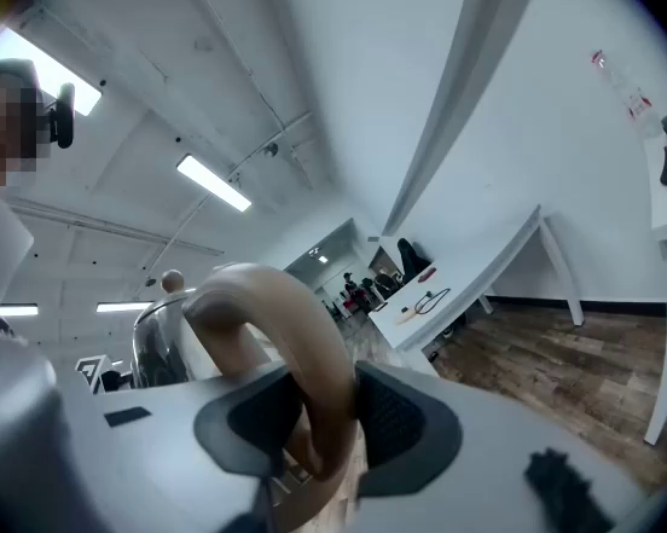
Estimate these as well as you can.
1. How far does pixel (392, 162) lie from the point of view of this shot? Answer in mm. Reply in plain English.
Seen from the camera, pixel (392, 162) lies at a depth of 1462 mm.
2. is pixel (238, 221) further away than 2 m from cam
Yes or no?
yes
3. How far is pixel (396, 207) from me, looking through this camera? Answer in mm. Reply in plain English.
Seen from the camera, pixel (396, 207) lies at a depth of 2179 mm.
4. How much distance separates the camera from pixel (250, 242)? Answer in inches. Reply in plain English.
The camera is separated from pixel (250, 242) by 146.7 in.
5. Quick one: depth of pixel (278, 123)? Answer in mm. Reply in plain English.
Looking through the camera, pixel (278, 123) is about 1829 mm away.
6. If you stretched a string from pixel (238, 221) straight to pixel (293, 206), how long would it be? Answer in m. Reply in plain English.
Pixel (293, 206) lies at a distance from pixel (238, 221) of about 1.176 m.
